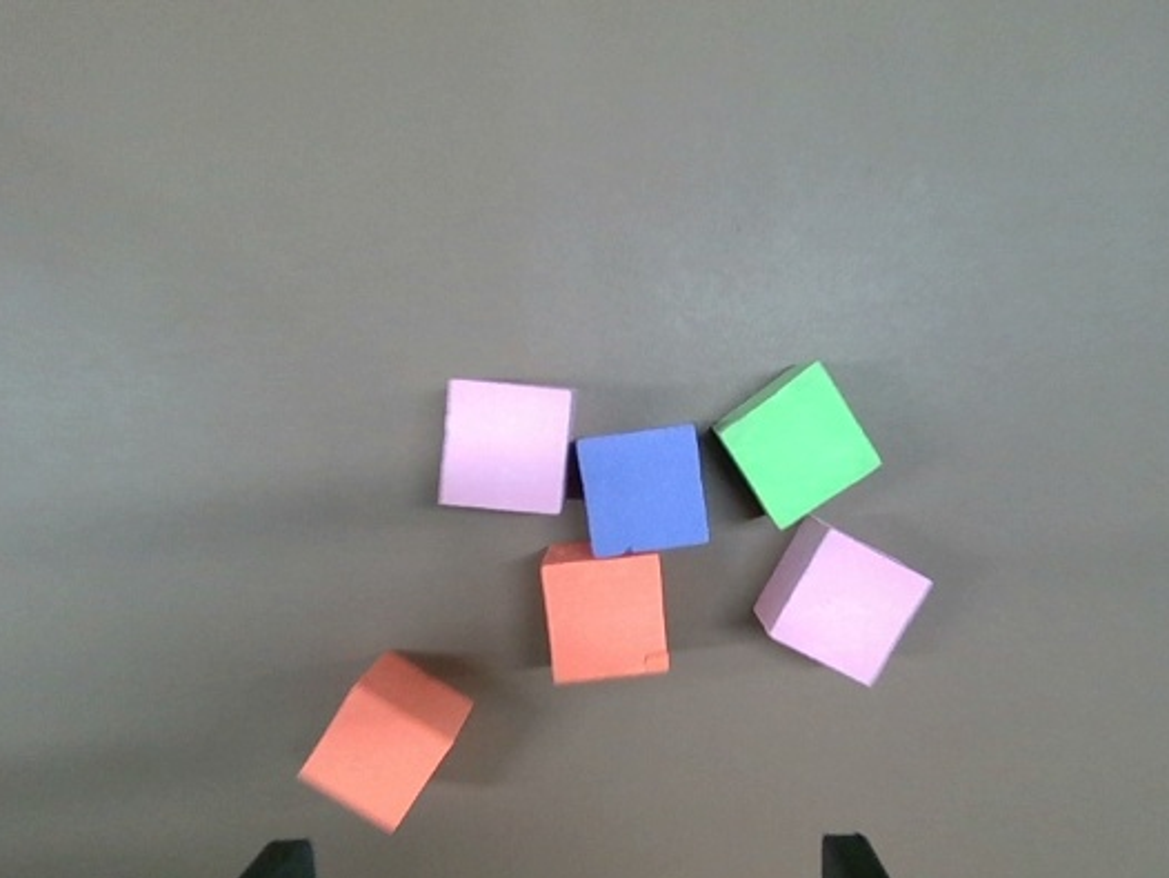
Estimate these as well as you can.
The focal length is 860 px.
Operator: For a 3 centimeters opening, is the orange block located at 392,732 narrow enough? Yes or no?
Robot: no
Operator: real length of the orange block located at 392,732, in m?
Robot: 0.082 meters
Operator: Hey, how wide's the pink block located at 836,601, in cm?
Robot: 7.2 centimeters
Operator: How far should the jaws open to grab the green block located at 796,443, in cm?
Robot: 5.8 centimeters
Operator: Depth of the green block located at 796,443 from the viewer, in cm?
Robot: 41.6 centimeters
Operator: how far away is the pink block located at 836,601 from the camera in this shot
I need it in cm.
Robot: 43.0 centimeters
